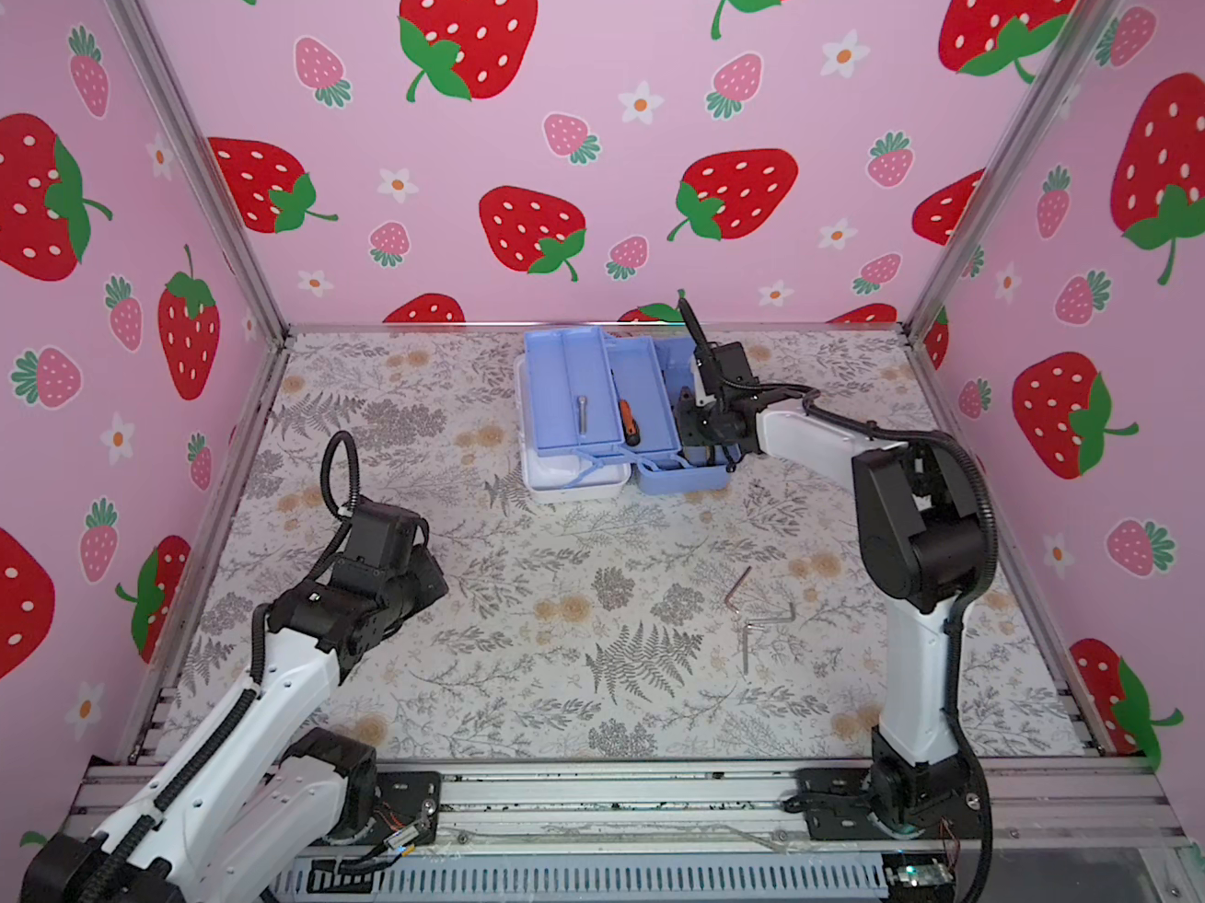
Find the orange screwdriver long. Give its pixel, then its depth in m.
(629, 418), 1.000 m
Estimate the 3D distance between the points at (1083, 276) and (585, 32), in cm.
72.6
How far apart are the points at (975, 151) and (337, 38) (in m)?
0.939
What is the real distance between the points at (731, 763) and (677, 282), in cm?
76.2
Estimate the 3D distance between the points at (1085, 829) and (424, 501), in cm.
89.0
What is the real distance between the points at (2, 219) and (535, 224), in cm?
68.7
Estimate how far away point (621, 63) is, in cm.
92.1
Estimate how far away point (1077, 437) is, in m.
0.887
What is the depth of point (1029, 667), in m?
0.861
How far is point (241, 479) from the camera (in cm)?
106.4
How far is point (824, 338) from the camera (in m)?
1.238
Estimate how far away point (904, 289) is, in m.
1.212
